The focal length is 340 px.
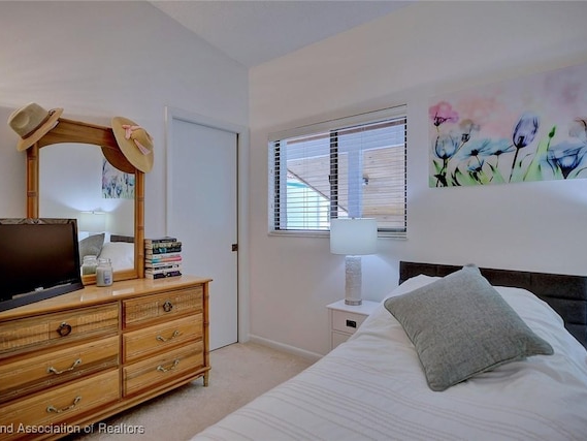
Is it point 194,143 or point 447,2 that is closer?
point 447,2

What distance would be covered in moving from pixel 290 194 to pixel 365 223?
1.04 metres

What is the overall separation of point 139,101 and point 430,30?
86.6 inches

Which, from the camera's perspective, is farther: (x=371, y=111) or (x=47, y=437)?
(x=371, y=111)

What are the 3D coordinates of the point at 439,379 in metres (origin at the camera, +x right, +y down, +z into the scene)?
(0.52, 0.56, 1.20)

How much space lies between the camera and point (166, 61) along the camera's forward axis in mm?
2764

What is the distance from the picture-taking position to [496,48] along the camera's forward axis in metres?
2.09

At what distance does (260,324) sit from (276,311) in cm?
28

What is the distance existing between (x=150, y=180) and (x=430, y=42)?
231 centimetres

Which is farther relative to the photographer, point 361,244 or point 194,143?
point 194,143

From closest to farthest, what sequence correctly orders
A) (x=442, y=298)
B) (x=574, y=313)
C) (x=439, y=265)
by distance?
(x=442, y=298) → (x=574, y=313) → (x=439, y=265)

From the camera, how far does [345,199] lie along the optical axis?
283 centimetres

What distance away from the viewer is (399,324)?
5.29 ft

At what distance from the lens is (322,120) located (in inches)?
114

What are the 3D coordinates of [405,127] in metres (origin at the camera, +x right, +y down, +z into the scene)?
(0.83, -0.68, 2.48)

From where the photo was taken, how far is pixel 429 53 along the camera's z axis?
7.71 ft

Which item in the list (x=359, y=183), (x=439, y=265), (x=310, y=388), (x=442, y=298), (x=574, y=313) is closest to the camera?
(x=310, y=388)

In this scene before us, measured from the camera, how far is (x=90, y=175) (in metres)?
2.26

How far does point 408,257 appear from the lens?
2428mm

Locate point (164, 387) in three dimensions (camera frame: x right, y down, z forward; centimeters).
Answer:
(-84, 108, 215)

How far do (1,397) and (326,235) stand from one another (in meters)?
2.22

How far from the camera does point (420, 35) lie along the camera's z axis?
7.82 feet

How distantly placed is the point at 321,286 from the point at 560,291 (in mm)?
1618
